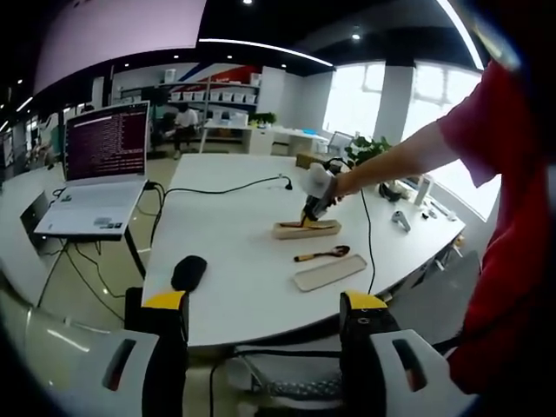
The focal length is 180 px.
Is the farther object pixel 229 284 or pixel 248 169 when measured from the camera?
pixel 248 169

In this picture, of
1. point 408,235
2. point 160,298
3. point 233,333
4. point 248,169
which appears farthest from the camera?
point 248,169

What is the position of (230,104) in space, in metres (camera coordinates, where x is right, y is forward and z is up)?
(-1.238, 4.742, 3.162)

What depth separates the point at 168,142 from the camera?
3952 mm

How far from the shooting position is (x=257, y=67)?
14.382ft

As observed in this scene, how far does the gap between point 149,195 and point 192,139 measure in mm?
2101

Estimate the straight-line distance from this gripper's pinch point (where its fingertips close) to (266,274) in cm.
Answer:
30.5

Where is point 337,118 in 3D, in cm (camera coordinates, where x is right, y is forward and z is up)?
(155.4, 379.1, 219.3)

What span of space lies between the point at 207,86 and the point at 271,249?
5665 millimetres

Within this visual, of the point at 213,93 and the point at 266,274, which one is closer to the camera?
the point at 266,274

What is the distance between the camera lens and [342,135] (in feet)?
10.423

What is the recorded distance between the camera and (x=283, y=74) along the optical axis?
15.186 ft

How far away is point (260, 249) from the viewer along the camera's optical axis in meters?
0.483

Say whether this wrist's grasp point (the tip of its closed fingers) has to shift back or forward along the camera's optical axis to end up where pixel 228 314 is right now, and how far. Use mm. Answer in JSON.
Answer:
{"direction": "forward", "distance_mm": 182}

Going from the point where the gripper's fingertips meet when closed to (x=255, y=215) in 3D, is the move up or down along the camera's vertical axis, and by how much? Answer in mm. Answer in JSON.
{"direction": "up", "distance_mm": 33}

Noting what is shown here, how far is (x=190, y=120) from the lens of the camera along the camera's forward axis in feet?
10.956

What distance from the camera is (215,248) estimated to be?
457 millimetres

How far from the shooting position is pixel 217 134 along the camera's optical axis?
463.5 centimetres

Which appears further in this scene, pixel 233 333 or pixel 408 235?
pixel 408 235

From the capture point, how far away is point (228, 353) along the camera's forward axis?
0.842 ft

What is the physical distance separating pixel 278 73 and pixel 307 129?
2091 millimetres

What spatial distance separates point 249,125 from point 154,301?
11.592 ft

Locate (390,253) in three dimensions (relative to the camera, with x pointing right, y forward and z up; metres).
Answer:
(0.418, 0.541, -0.150)

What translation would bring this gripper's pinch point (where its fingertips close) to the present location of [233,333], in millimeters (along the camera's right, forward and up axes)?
(-68, 150, -171)

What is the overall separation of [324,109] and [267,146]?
7.770 ft

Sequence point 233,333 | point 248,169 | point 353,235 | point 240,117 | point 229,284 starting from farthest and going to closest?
1. point 240,117
2. point 248,169
3. point 353,235
4. point 229,284
5. point 233,333

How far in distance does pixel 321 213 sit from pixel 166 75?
5988mm
